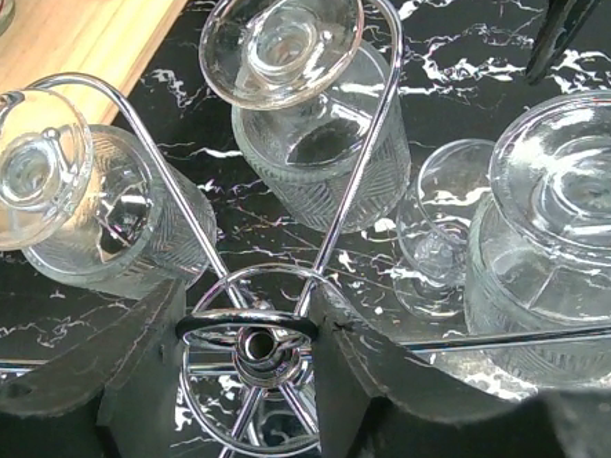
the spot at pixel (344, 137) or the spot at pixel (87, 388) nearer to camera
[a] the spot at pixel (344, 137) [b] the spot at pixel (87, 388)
b

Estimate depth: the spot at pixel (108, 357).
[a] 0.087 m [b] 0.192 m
a

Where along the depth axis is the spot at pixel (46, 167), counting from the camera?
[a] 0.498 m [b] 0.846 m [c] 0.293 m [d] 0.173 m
d

